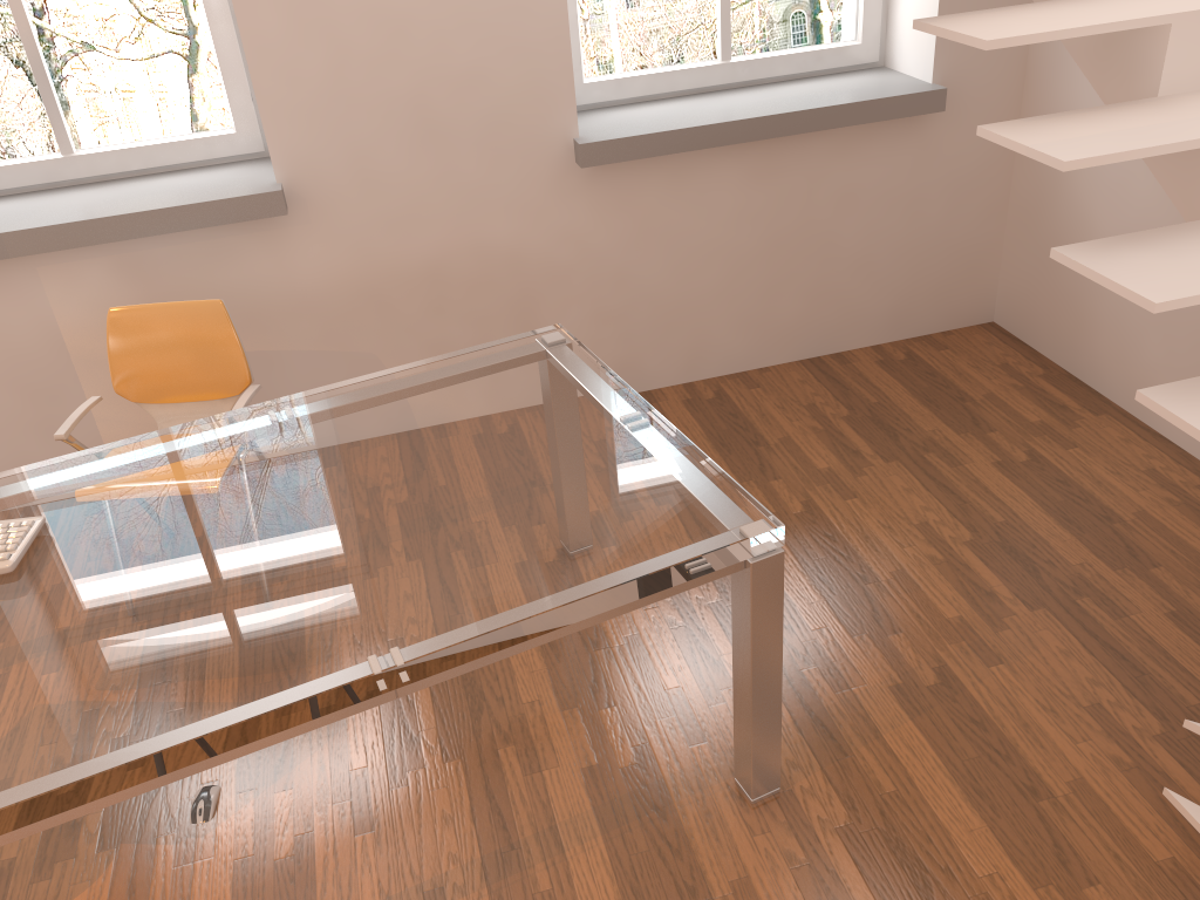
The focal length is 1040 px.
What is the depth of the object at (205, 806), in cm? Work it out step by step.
Edge pixels: (208, 783), (202, 823)
Physical size ≈ 9.6 cm
Size in the image = sqrt((208 - 202)^2 + (823 - 783)^2) = 40 px
Distance = focal length * physical size / size in the image = 1040 * 9.6 / 40 = 249.6 cm
